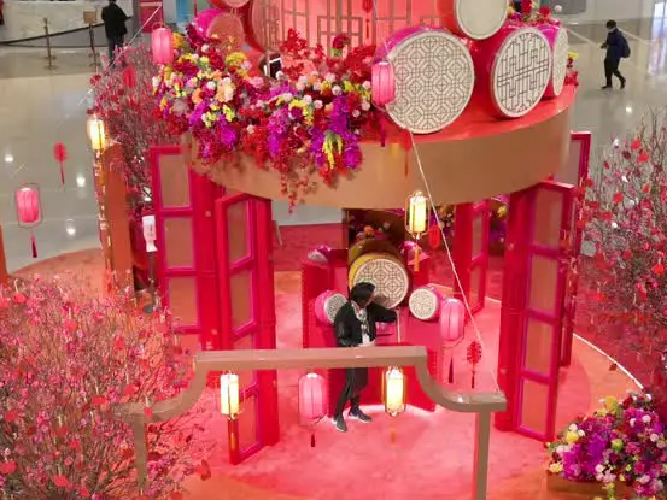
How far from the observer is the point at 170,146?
878 centimetres

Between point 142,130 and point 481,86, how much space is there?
3658 mm

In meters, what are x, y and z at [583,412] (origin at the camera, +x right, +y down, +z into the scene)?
(1.94, 1.27, 8.92)

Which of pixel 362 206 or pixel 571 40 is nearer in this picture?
pixel 362 206

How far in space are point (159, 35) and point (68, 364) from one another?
2685mm

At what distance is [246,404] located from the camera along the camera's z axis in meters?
8.34

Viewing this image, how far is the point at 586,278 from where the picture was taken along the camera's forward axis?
7.82 metres

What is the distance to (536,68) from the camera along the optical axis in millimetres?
7521

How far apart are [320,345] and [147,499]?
282 cm

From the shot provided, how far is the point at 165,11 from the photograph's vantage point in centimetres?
2024

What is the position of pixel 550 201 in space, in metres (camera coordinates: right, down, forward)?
(1.52, -0.34, 8.07)

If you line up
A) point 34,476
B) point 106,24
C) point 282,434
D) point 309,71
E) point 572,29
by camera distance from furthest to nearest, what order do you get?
point 572,29
point 106,24
point 282,434
point 309,71
point 34,476

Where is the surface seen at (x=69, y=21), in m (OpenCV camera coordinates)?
(-4.62, -4.01, 20.52)

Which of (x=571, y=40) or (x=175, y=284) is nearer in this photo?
(x=175, y=284)

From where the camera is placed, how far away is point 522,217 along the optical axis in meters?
8.17

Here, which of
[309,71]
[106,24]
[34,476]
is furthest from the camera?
[106,24]

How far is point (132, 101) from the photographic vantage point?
10.0 m

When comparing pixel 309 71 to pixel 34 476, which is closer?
pixel 34 476

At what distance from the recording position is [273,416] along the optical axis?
846 centimetres

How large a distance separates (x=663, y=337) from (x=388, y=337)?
2.07 meters

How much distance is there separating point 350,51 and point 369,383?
2838 mm

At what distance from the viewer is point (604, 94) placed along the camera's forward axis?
17066 millimetres

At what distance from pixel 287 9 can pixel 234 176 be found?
3.94 feet
